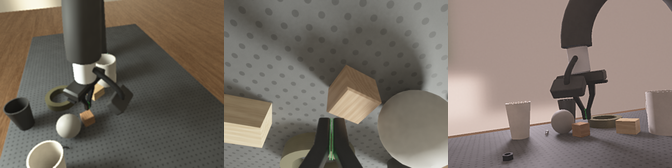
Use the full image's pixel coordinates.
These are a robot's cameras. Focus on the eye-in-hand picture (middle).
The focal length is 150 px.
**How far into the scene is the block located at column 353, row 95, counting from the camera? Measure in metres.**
About 0.116 metres.

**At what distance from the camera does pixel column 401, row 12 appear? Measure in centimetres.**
About 10.9 centimetres.

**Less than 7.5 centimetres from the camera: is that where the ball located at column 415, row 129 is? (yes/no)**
No.

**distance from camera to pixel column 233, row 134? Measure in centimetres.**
About 15.3 centimetres.

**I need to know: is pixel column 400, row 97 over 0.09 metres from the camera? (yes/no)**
Yes.

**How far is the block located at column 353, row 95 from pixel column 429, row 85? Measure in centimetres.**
About 8.6 centimetres.

